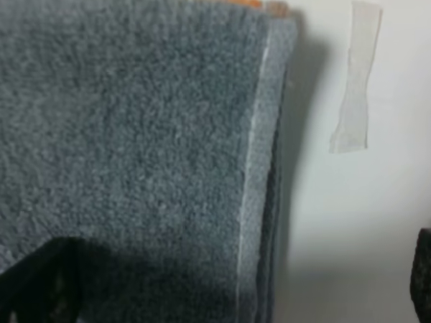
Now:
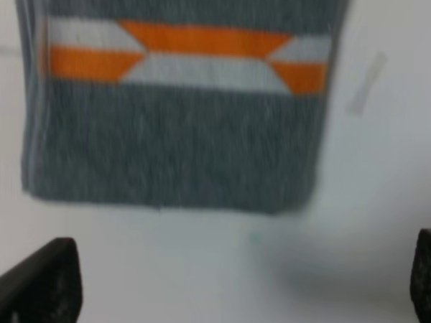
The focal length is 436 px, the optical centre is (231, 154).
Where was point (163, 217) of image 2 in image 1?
out of view
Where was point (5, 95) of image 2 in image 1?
out of view
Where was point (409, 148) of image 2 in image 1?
out of view
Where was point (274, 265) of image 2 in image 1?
out of view
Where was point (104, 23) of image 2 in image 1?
out of view
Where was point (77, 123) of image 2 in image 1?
out of view
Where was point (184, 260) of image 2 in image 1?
out of view
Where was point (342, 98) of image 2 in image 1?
[310, 131]
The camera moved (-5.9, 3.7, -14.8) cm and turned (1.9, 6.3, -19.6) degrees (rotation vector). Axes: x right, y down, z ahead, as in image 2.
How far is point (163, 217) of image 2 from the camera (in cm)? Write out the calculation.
Match in image 1: out of view, so can't triangulate
Depth ≈ 28.7 cm
